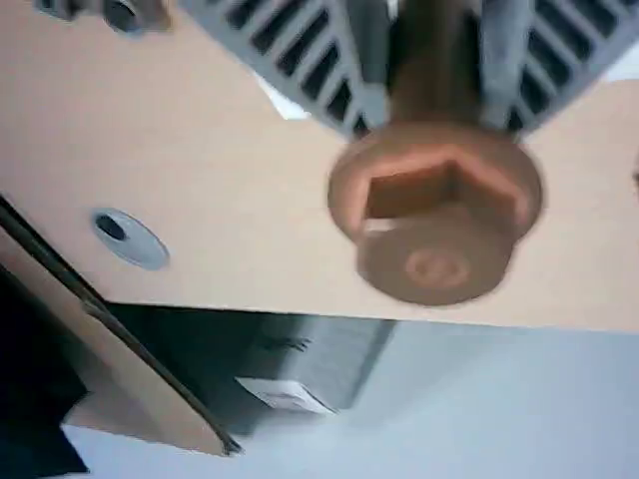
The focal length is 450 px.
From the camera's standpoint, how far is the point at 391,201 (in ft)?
0.214

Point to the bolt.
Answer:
(436, 225)

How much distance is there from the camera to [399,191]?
6.6 cm
